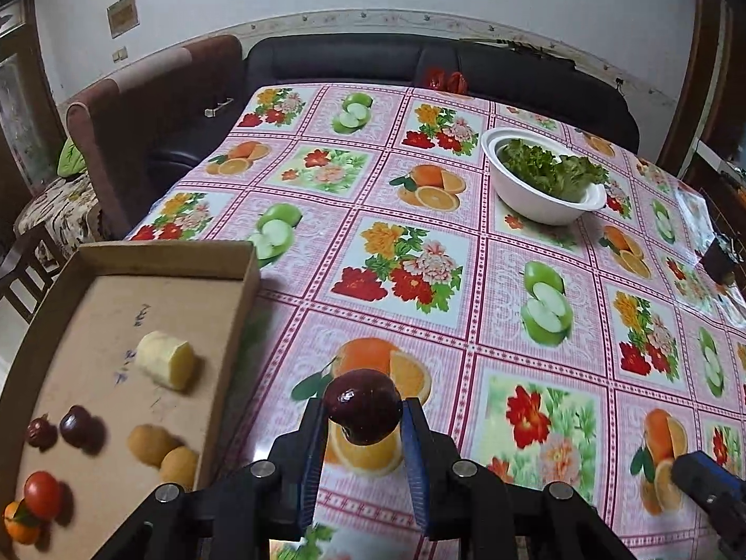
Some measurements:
Which is closest to the camera between the pale yellow chunk at (167, 359) and the dark purple round fruit at (362, 400)? Reply in plain English. Looking at the pale yellow chunk at (167, 359) and the dark purple round fruit at (362, 400), the camera sits closer to the dark purple round fruit.
How far away does the cardboard tray sit from the point where this was shot? Roughly is fine. Reply in plain English. The z-distance from the camera to the cardboard tray is 0.23 meters.
width check, the dark purple round fruit at (362, 400) vs 0.04 meters: is it wider No.
